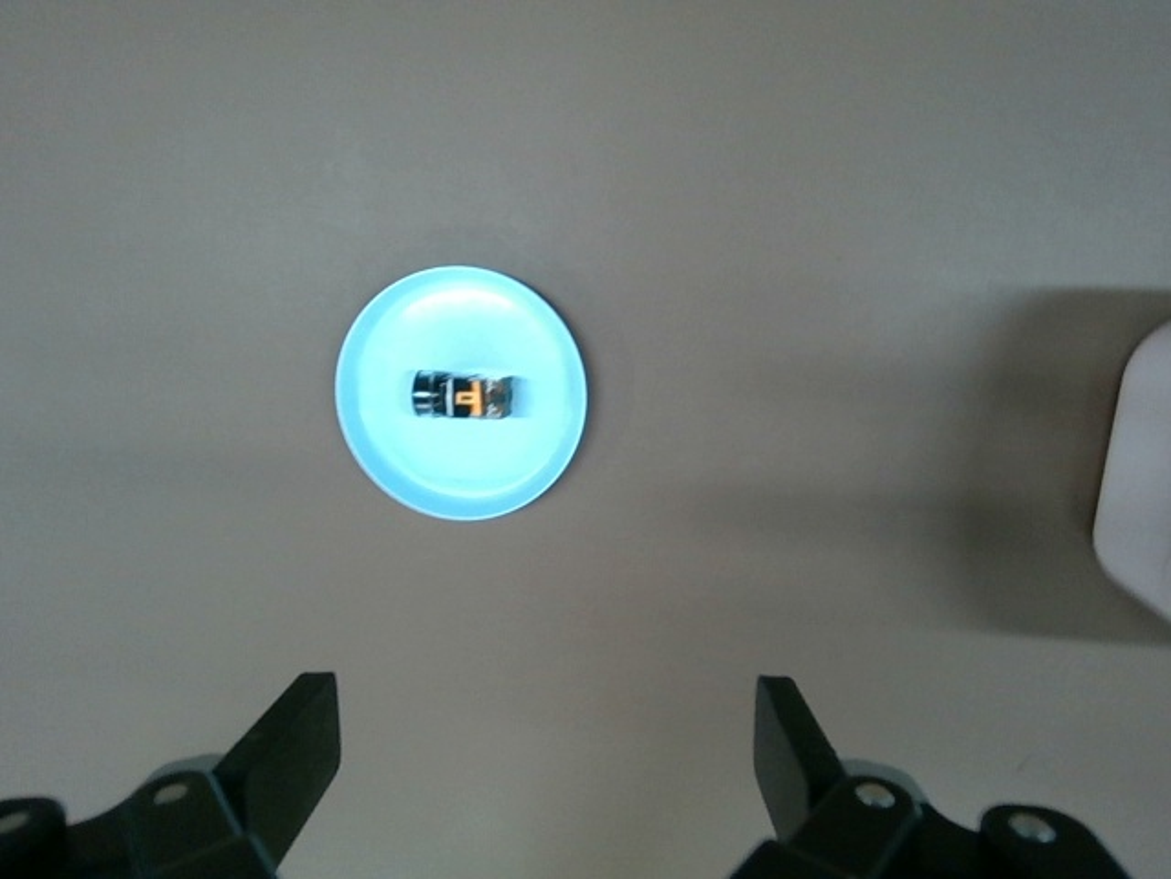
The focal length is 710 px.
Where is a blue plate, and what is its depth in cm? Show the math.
Pixel: (394, 460)
Edge pixels: (461, 266), (461, 520)
Size in pixels = 520 - 266 = 254 px
Real size: about 18.6 cm
Depth = focal length * real size / size in pixels = 710 * 18.6 / 254 = 52.0 cm
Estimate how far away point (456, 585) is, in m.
0.56
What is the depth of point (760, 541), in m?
0.53
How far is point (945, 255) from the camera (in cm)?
48.2
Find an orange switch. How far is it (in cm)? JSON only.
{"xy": [461, 396], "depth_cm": 49.3}
